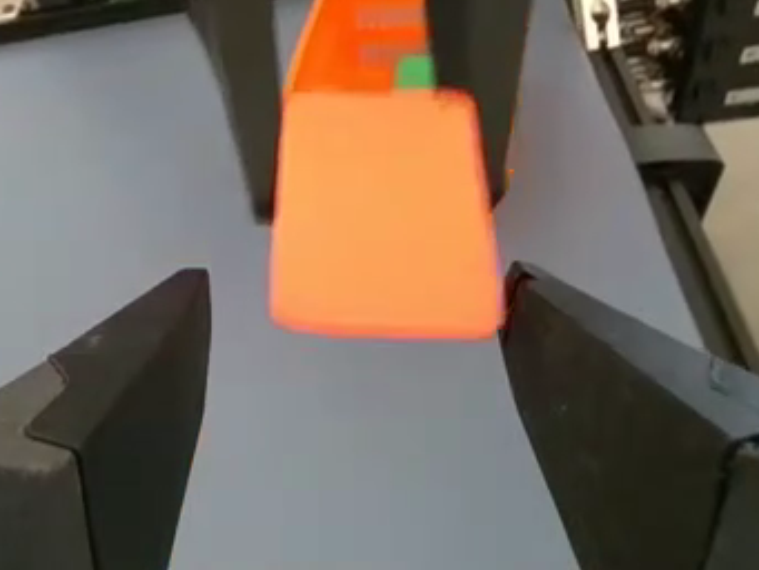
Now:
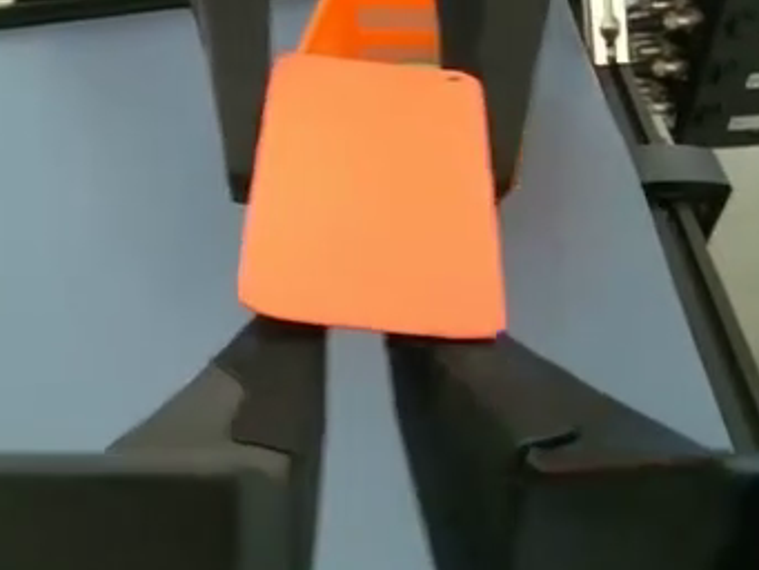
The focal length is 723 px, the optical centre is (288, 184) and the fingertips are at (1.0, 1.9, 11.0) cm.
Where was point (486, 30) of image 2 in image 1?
[473, 41]
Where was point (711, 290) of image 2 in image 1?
[706, 265]
